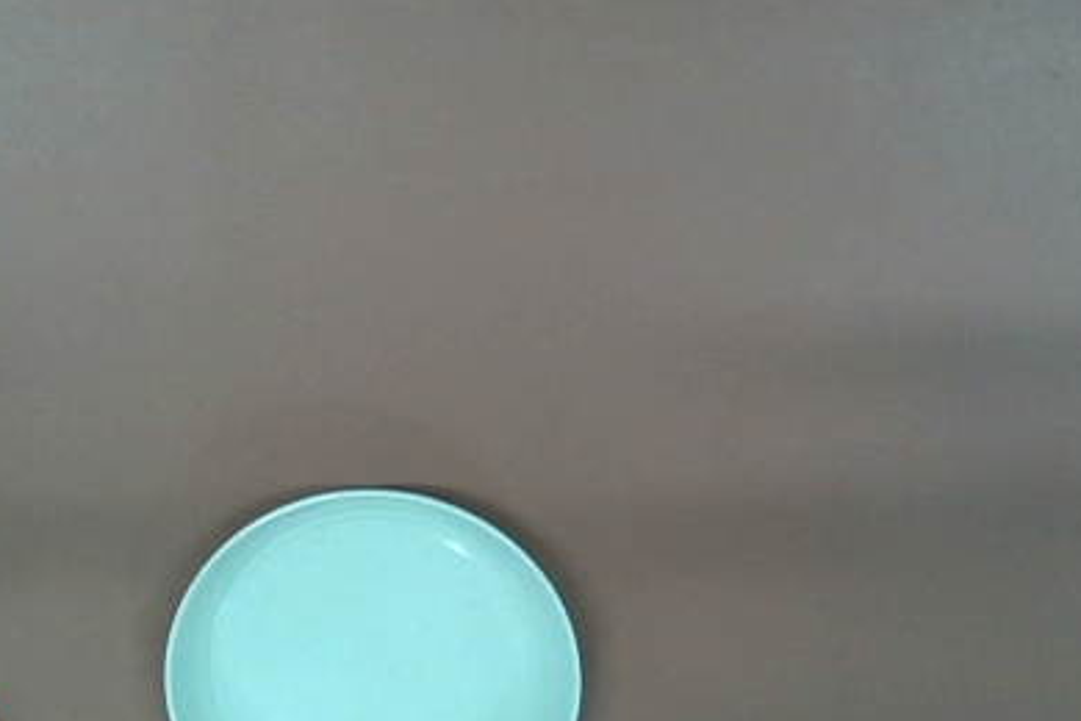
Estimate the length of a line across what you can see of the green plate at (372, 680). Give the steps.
True size ≈ 19.8 cm
Opposite edges: (164, 679), (580, 679)
Size in the image = 580 - 164 = 416 px
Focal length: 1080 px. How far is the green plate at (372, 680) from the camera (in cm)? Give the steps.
Distance = focal length · true size / size in the image = 1080 · 19.8 / 416 = 51.4 cm
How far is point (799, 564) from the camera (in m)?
0.53
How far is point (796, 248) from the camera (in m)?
0.49
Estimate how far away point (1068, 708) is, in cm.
54.4
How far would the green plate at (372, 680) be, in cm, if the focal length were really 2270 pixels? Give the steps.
Distance = focal length · true size / size in the image = 2270 · 19.8 / 416 = 108.0 cm
